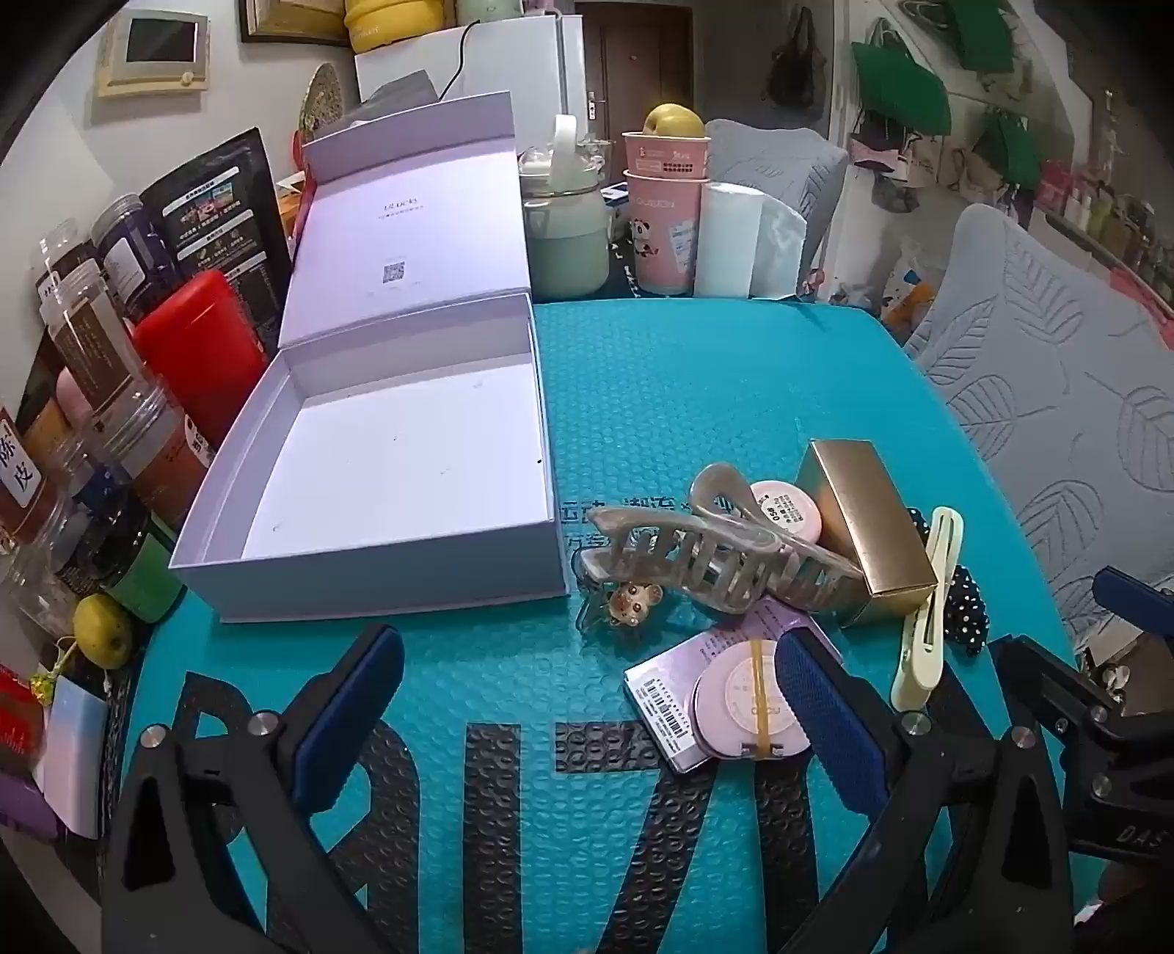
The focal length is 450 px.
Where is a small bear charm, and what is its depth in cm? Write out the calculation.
Location: (631, 602)
Endpoints: (607, 603), (651, 607)
Apparent size = √((651 − 607)² + (607 − 603)²) = 44 px
Actual size ≈ 1.8 cm
Depth = focal length × actual size / apparent size = 450 × 1.8 / 44 = 18.4 cm
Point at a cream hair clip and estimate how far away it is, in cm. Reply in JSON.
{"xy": [928, 616], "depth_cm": 17.4}
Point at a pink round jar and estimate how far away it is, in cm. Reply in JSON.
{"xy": [789, 510], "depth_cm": 21.8}
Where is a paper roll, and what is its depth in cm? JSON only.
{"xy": [726, 242], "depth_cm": 37.2}
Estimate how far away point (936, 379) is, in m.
0.37
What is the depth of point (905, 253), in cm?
138.1
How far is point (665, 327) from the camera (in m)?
0.36
